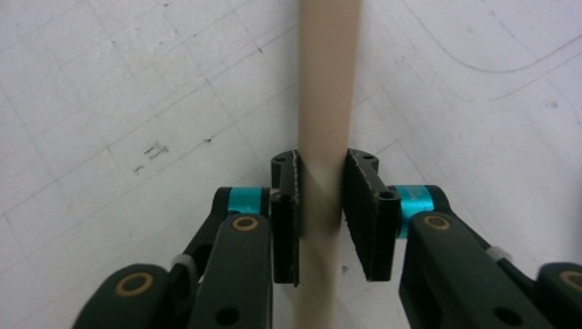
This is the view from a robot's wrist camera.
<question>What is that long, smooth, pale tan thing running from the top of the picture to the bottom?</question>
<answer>It looks like a rod or pole, possibly made of wood.</answer>
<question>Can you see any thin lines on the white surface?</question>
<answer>Yes, there are several thin lines across the white surface.</answer>
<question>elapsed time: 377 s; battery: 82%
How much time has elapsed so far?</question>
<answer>377 seconds</answer>
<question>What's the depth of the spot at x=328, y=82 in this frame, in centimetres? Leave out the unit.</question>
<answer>8.3</answer>
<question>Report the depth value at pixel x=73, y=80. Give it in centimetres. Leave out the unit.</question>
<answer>11.7</answer>
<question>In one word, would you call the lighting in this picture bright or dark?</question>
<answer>Bright</answer>
